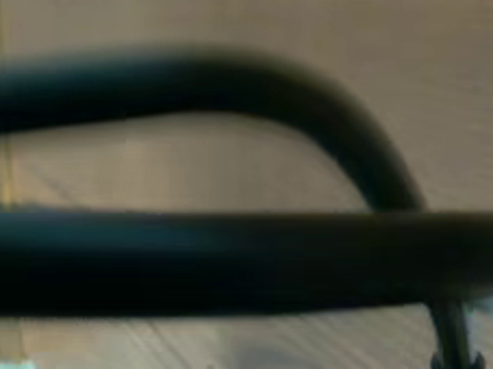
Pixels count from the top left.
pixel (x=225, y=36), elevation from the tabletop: 0.00 metres.
